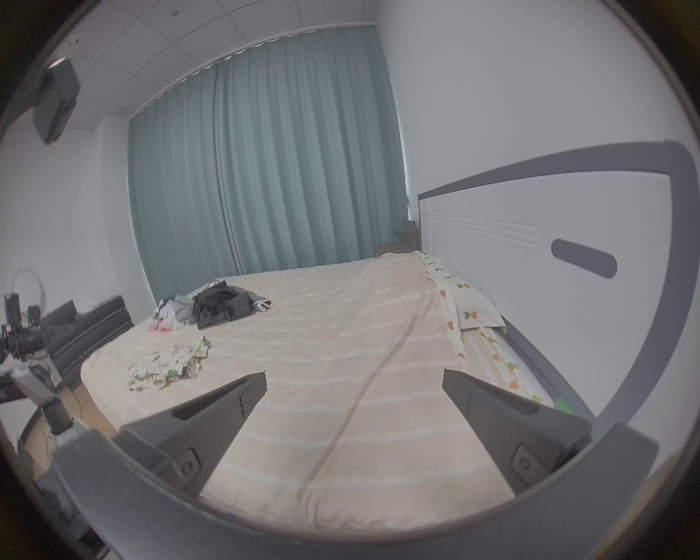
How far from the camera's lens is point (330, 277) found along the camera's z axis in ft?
3.892

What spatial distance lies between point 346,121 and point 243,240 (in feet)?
4.913

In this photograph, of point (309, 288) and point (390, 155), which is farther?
point (390, 155)

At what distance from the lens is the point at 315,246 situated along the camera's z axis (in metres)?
1.770

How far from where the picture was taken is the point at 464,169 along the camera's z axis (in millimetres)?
603

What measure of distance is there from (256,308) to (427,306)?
29.49 inches

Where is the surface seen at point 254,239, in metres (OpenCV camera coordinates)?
(-0.941, -0.404, 1.731)

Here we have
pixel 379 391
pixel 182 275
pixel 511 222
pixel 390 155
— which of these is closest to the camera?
pixel 379 391

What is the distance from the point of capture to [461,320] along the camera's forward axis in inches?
19.38

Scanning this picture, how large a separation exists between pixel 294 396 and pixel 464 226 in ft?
2.669

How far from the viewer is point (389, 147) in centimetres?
148.6

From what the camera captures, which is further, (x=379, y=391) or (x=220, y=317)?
(x=220, y=317)

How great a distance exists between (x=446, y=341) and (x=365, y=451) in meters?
0.322

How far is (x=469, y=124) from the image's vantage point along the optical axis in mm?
478

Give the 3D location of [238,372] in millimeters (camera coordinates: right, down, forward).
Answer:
(-318, 263, 463)

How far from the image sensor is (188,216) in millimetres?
1592

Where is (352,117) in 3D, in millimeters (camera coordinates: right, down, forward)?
(24, -1475, 1383)

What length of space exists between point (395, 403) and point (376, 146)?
1.868 m

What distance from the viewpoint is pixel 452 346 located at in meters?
0.421

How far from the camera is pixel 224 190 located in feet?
4.997

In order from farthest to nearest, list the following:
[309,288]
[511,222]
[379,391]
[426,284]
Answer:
[309,288], [426,284], [511,222], [379,391]

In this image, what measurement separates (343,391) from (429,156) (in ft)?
4.000
